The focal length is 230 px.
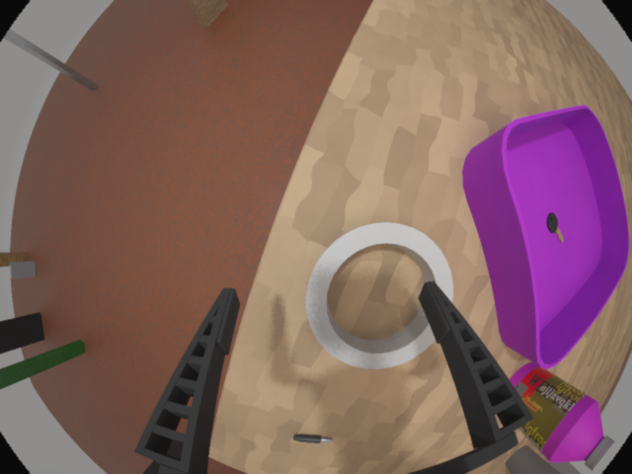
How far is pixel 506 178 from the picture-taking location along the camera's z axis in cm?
10.7

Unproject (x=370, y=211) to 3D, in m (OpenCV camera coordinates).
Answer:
(0.040, -0.018, 0.165)

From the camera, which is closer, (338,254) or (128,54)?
(338,254)

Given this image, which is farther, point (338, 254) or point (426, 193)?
point (426, 193)

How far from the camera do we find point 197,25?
91.5cm

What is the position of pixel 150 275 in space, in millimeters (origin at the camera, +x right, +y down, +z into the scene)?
(-792, 182, 898)

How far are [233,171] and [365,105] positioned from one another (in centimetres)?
81.9

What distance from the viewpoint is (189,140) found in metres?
0.893

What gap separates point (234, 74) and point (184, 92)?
294 mm

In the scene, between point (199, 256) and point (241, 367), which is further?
point (199, 256)

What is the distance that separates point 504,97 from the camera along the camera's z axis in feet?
0.515

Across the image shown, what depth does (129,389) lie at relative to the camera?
91.4 cm

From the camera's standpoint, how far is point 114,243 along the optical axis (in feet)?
3.012

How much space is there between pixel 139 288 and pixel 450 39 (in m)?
1.366

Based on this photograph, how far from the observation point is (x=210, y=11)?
0.825 m

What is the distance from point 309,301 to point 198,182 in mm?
936

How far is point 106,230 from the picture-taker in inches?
36.38
